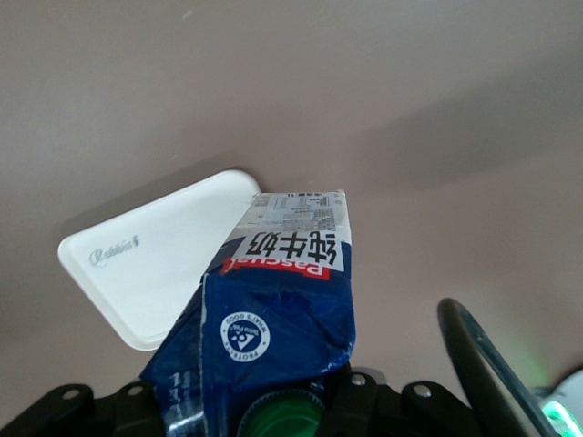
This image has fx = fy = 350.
the blue carton at [273, 318] vs the spot at [516, 44] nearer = the blue carton at [273, 318]
which nearer the spot at [87, 104] or the tray at [156, 264] = the spot at [87, 104]
the spot at [508, 270] distance from lens = 49.2 cm
the spot at [496, 313] range from camera = 52.4 cm
estimated depth of the spot at [556, 343] = 54.6 cm
measured depth of the spot at [427, 172] = 43.6 cm
depth of the spot at [82, 143] = 43.3 cm
